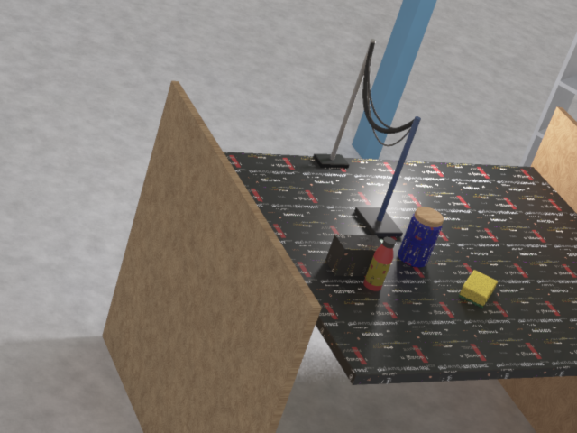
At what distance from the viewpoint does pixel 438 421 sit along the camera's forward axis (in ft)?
13.075

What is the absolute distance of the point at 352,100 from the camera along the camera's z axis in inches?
143.82

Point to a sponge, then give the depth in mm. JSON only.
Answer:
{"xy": [478, 289], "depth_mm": 3346}

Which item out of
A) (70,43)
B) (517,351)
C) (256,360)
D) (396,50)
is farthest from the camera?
(70,43)

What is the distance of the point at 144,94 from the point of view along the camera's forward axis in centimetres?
521.5

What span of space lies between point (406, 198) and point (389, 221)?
185 mm

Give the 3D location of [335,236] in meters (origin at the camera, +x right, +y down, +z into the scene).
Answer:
(0.114, 0.049, 3.274)

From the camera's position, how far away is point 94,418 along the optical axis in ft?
11.700

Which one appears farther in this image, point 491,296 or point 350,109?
point 350,109

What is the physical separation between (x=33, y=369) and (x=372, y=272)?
1022mm

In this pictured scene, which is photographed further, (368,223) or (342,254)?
(368,223)

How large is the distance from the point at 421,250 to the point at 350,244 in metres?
0.219

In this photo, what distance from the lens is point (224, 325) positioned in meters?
3.145

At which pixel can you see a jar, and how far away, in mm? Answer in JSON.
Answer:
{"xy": [420, 237], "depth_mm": 3362}

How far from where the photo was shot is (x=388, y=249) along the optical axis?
10.547 ft

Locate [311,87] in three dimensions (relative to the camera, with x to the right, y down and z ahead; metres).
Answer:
(0.097, -0.541, 5.702)

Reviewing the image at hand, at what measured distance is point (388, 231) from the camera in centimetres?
349.9

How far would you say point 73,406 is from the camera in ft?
11.751

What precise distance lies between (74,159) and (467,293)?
1807 mm
